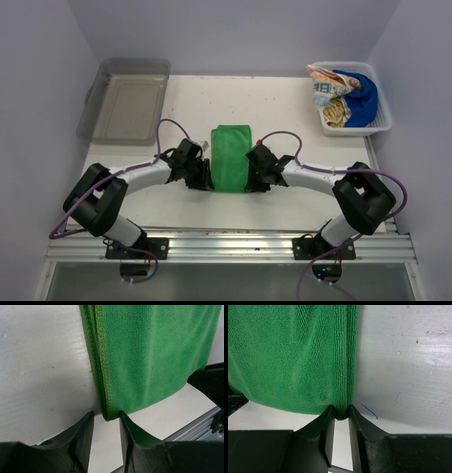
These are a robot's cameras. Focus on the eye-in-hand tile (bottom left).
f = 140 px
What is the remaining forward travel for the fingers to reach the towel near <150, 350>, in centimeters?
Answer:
3.5 centimeters
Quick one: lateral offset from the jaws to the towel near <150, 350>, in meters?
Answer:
0.044 meters to the right
